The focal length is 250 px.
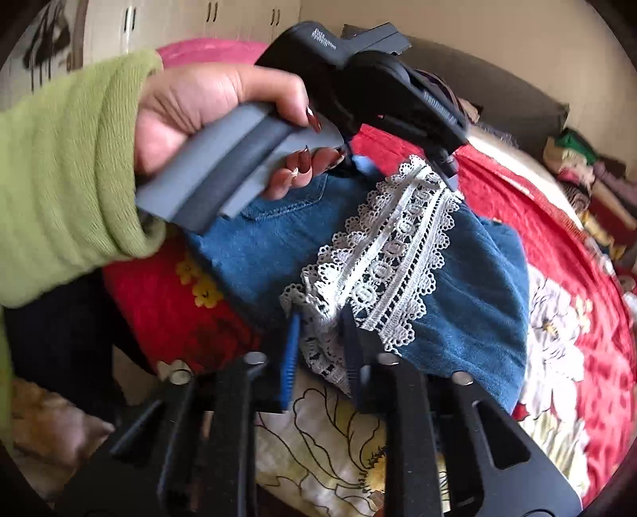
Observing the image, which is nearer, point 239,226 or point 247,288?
point 247,288

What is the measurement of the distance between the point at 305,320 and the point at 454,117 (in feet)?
0.497

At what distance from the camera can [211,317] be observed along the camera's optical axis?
140mm

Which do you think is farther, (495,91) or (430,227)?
(495,91)

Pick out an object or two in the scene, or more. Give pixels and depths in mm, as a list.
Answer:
- pants (477,286): 137 mm
- cream floral sheet (330,445): 98 mm

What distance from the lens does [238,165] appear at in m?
0.102

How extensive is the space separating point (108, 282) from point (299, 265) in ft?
0.579

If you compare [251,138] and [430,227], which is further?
[430,227]

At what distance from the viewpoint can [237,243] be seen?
161 mm

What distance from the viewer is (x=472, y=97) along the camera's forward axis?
1361mm

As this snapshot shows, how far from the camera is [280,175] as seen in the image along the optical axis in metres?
0.119

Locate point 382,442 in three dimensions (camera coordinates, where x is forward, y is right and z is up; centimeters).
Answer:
(9.7, 3.3, -9.8)

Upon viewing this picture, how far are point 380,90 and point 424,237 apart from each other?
10.1 centimetres

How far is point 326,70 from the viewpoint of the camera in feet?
0.321

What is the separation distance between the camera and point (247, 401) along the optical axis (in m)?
0.059

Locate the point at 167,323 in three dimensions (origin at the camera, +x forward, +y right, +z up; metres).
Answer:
(0.138, -0.102, -0.047)

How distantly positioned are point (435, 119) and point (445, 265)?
0.309 feet

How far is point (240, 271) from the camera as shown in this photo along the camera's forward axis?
0.147 m
